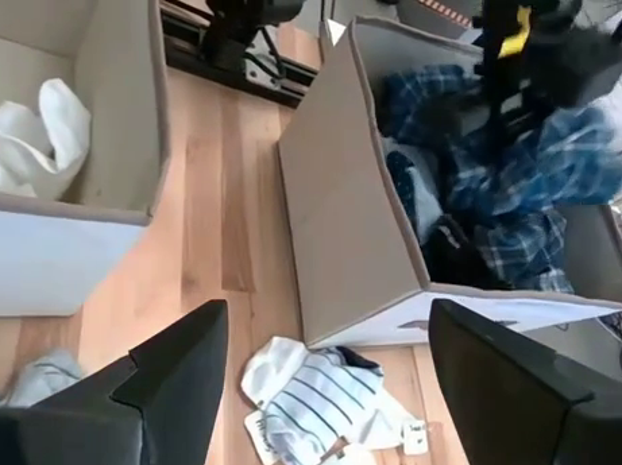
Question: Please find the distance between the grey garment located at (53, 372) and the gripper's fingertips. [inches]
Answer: about 12.2 in

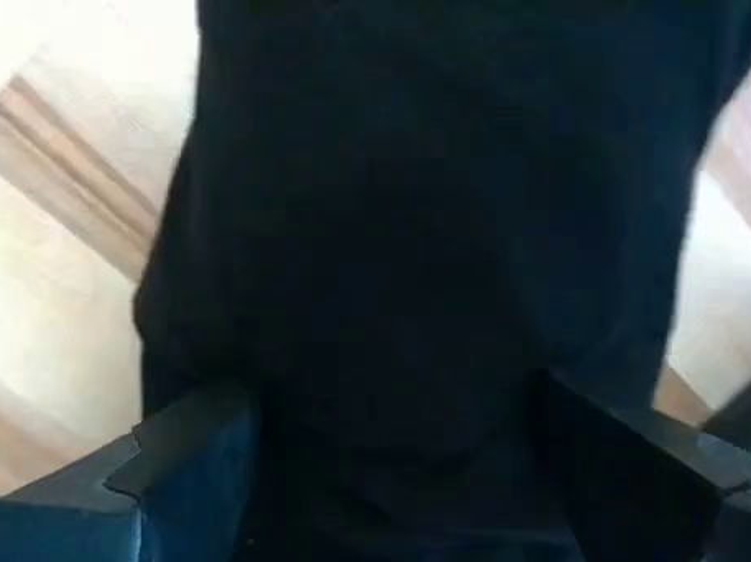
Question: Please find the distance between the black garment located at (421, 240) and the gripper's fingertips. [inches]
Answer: about 1.2 in

